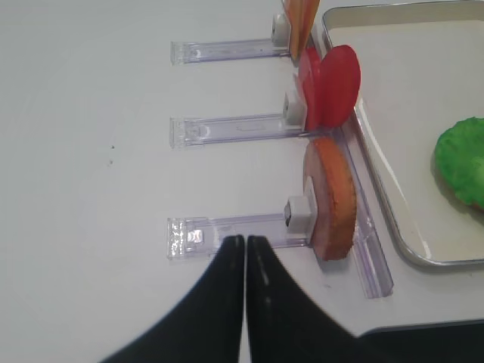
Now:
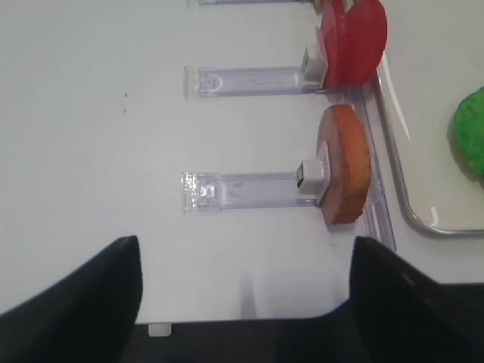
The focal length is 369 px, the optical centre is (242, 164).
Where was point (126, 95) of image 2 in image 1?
[112, 147]
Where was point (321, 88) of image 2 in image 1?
[303, 131]
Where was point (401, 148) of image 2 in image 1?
[388, 184]
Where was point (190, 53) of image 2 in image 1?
[176, 106]
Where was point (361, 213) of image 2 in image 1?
[351, 245]
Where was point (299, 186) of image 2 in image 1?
[287, 224]
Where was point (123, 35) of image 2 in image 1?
[111, 93]
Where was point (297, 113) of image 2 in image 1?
[282, 155]
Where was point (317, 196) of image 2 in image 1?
[307, 234]
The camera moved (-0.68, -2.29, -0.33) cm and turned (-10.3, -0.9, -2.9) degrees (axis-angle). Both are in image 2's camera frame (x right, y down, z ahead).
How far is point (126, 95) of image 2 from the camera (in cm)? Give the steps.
In image 1: (112, 147)
Lens distortion: small
Corrected for the turn = (112, 147) rotated by (10.3, 0.9, 2.9) degrees = (118, 73)
Shift in y = 73 - 95 = -22 px
Pixels from centre = 73 - 164 = -91 px
Depth = (focal length * move down - pixels from centre * move ahead) / shift = (369 * (-2.29) - (-91) * (-0.33)) / (-22) = (-845.01 - 30.03) / (-22) = -875.04 / (-22) = 39.8 cm
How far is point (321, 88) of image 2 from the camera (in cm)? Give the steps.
In image 1: (303, 131)
Lens distortion: small
Corrected for the turn = (303, 131) rotated by (10.3, 0.9, 2.9) degrees = (314, 66)
Shift in y = 66 - 88 = -22 px
Pixels from centre = 66 - 164 = -98 px
Depth = (focal length * move down - pixels from centre * move ahead) / shift = (369 * (-2.29) - (-98) * (-0.33)) / (-22) = (-845.01 - 32.34) / (-22) = -877.35 / (-22) = 39.9 cm
